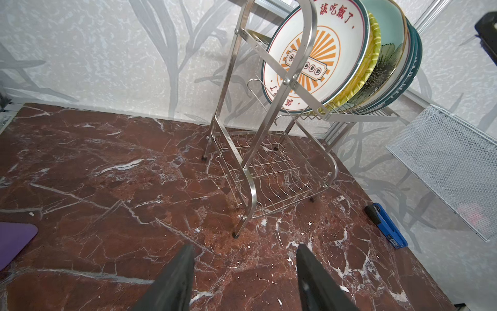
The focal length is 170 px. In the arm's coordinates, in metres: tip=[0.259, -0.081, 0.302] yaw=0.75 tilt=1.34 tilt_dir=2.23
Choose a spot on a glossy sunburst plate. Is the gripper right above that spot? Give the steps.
Glossy sunburst plate: pixel (334, 62)
Going straight down, the gripper lands: below the image
Offset right in the image ~ 0.117 m
Offset up in the image ~ 0.252 m
Image right, in the arm's axes = (cos(yaw), sin(yaw)) = (cos(0.75), sin(0.75)) = (0.732, 0.682)
Image up, in the arm's axes = (-sin(yaw), cos(yaw)) = (-0.682, 0.732)
Move = offset right * image right + offset up * image up = 0.117 * (0.732, 0.682) + 0.252 * (-0.682, 0.732) = (-0.086, 0.264) m
Goal = tip + move = (0.259, -0.081) + (-0.086, 0.264) = (0.173, 0.183) m
Distance to move = sqrt((-0.086)**2 + 0.264**2) = 0.278 m
Lined up (within 0.02 m)? 0.278 >= 0.02, so no
